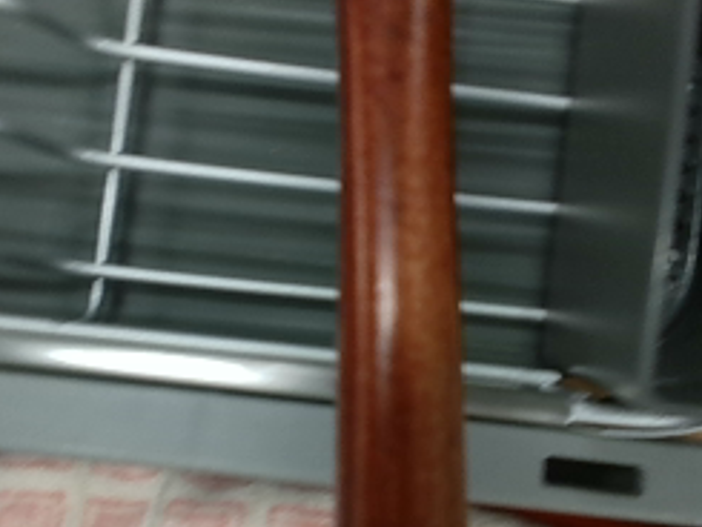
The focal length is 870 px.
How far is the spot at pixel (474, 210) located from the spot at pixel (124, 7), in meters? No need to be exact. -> 0.12 m
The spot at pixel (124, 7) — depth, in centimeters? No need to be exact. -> 27 cm
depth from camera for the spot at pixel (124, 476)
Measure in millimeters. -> 195 mm
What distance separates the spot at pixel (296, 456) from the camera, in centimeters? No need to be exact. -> 17 cm
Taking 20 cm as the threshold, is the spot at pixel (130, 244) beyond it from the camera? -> yes
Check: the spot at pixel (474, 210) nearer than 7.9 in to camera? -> no
